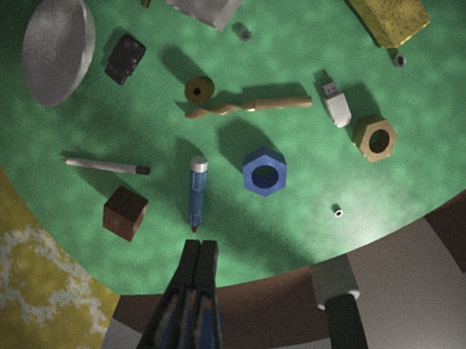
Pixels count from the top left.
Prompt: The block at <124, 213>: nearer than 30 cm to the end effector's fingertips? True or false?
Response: True.

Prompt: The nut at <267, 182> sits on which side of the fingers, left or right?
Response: Right.

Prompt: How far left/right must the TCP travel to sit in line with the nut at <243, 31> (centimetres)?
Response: Right: 2.0 cm.

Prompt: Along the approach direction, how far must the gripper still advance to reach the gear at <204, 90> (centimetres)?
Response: 8.9 cm.

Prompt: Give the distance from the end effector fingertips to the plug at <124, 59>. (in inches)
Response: 6.5 in.

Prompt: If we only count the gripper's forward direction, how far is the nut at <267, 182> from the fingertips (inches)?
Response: 3.9 in.

